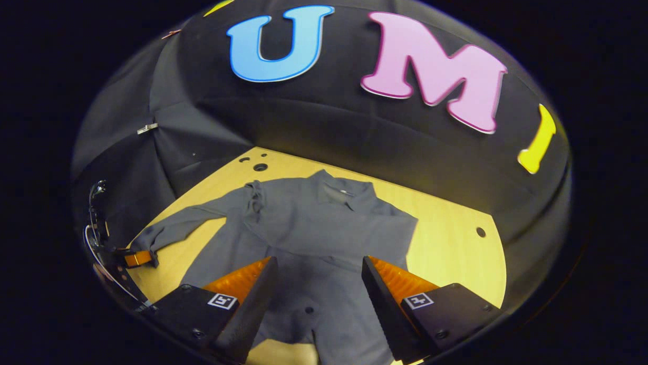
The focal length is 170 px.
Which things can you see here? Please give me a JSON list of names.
["dark grey shirt", "wooden table", "gripper fingers", "blue letter U", "pink letter M", "yellow letter I", "black curtain", "square black-and-white markers"]
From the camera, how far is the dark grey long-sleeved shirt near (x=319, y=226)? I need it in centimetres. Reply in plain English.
From where the picture was taken, the dark grey long-sleeved shirt near (x=319, y=226) is about 38.5 centimetres away.
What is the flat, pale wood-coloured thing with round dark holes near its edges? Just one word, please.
Table
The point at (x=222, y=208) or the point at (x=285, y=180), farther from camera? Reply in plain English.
Comparing the point at (x=222, y=208) with the point at (x=285, y=180), the object at greater depth is the point at (x=285, y=180).
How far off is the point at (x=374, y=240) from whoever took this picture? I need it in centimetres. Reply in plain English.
The distance between the lens and the point at (x=374, y=240) is 36.4 centimetres.
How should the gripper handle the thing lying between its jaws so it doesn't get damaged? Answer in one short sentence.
Pinch the fabric gently and lift it slowly so it doesn't snag or stretch.
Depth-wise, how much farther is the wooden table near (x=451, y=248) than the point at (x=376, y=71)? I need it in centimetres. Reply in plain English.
Compared with the point at (x=376, y=71), the wooden table near (x=451, y=248) is farther from the lens by 5.8 centimetres.
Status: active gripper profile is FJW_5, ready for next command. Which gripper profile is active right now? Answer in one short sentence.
The active gripper profile is FJW_5.
